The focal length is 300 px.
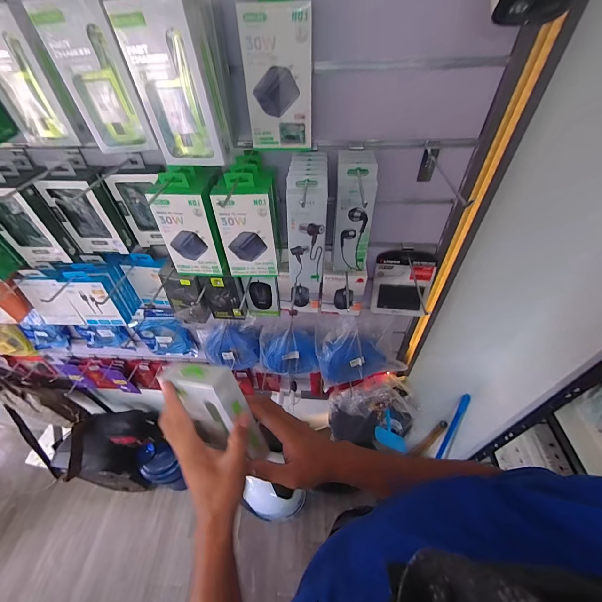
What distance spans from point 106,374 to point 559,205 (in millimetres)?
1395

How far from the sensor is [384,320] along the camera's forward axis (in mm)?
812

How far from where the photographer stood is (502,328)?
0.94 metres

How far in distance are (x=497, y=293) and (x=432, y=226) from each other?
441mm

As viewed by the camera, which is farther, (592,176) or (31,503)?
(31,503)

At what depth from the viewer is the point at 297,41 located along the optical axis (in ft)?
1.19

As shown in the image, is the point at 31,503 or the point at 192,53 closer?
the point at 192,53

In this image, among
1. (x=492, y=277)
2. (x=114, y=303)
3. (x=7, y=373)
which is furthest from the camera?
(x=7, y=373)

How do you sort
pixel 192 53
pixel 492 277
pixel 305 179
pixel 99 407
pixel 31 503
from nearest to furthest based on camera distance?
pixel 192 53 < pixel 305 179 < pixel 492 277 < pixel 99 407 < pixel 31 503

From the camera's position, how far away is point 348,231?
51.9 cm

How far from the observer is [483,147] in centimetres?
46.4

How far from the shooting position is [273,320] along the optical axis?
32.26 inches

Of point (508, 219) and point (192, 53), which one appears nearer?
point (192, 53)

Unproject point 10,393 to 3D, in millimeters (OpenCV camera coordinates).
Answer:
(-1133, 360, 1153)

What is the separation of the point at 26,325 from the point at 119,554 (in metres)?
1.38

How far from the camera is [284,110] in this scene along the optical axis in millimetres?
422

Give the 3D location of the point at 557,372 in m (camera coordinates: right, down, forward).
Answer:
(0.776, 0.217, 0.896)

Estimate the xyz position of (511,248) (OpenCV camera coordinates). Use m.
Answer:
(0.536, -0.133, 0.751)

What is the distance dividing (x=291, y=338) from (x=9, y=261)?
62.7 cm

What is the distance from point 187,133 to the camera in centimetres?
38.7

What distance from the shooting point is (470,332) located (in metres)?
1.07

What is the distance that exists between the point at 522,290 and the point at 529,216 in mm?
235

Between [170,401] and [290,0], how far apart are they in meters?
0.49
